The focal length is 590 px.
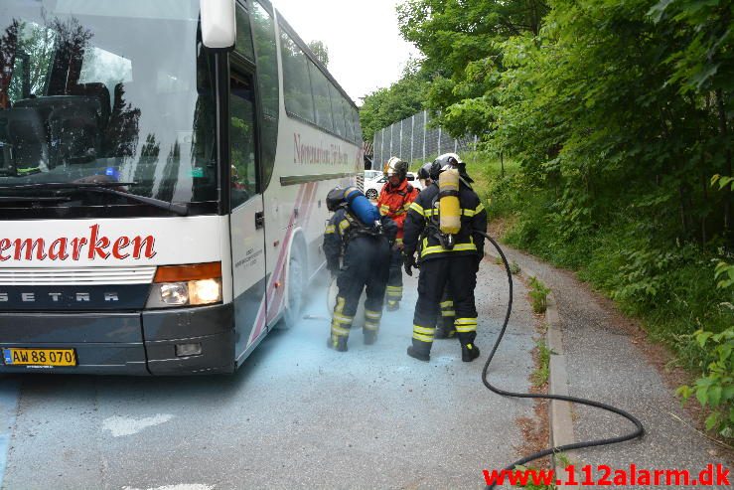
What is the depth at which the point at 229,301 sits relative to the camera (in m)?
4.16

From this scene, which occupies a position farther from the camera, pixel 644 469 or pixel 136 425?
pixel 136 425

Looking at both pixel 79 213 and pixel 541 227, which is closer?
pixel 79 213

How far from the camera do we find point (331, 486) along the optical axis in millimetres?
3348

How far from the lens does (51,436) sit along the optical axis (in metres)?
3.96

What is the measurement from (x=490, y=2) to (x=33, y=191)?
12.8 m

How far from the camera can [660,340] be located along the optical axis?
18.3 ft

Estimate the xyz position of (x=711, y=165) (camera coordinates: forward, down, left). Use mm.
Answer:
(5711, -763, -3311)

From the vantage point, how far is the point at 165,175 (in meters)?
3.90

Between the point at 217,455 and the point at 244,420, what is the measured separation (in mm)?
522

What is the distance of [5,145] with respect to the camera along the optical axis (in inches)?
155

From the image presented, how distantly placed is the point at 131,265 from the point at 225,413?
1.28 m

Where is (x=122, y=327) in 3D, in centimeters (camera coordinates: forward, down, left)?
(398, 55, 164)

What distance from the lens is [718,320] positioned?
5125 millimetres

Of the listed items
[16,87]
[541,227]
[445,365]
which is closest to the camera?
[16,87]

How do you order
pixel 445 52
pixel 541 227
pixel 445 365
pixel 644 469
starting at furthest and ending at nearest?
pixel 445 52, pixel 541 227, pixel 445 365, pixel 644 469

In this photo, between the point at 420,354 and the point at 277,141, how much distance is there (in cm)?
239

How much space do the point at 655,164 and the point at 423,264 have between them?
270 centimetres

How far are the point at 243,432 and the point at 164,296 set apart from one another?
1066 mm

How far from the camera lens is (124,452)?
3.75 metres

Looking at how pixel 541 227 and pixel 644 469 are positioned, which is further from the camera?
pixel 541 227

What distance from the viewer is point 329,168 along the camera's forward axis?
8.87 metres

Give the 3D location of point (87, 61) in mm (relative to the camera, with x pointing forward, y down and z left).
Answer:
(4000, -1237, 1878)
